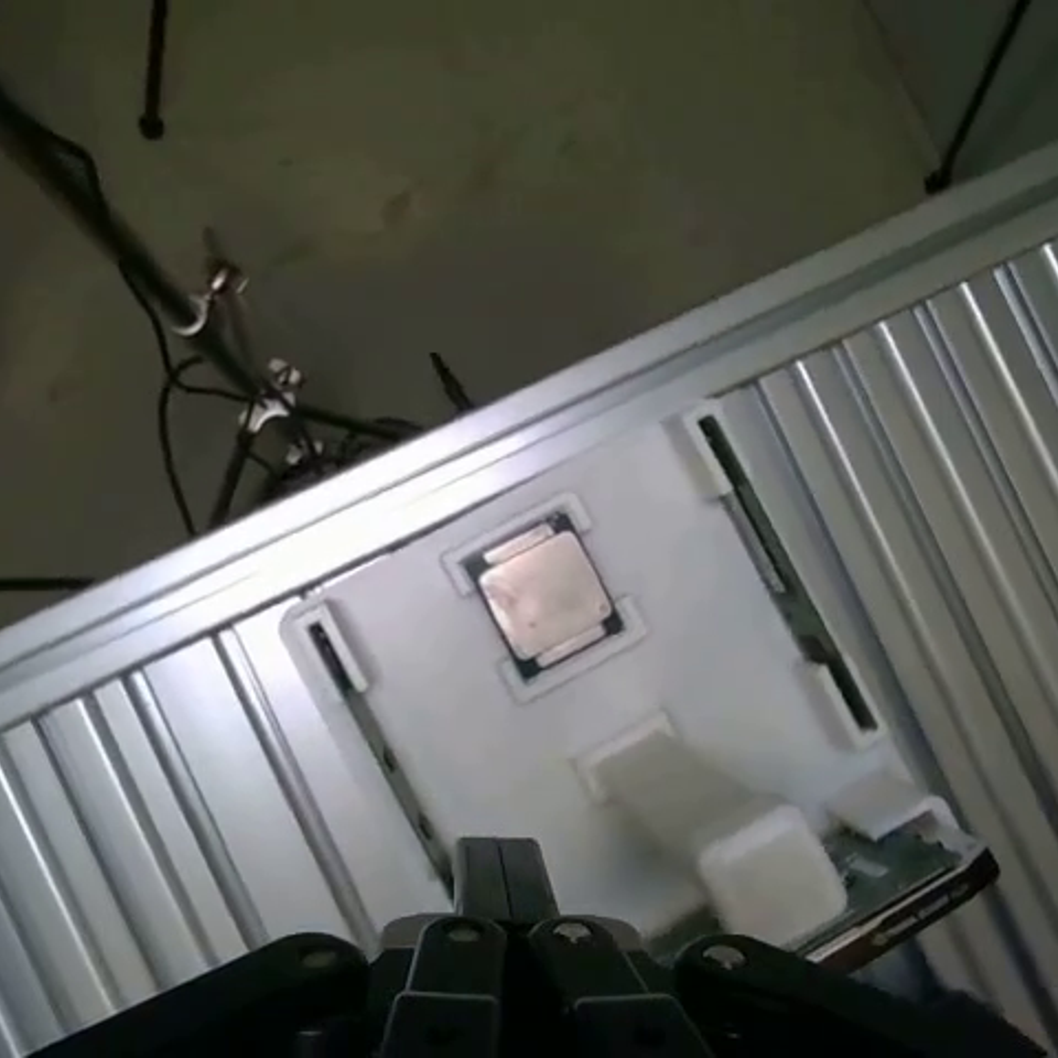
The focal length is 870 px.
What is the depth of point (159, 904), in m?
0.341
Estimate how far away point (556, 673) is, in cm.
33.5
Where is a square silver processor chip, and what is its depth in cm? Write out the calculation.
Position in the image: (547, 596)
Opposite edges: (515, 538), (574, 654)
Apparent size = √((574 − 515)² + (654 − 538)²) = 130 px
Actual size ≈ 5.0 cm
Distance = focal length × actual size ÷ apparent size = 870 × 5.0 ÷ 130 = 33.5 cm
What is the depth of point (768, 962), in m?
0.101
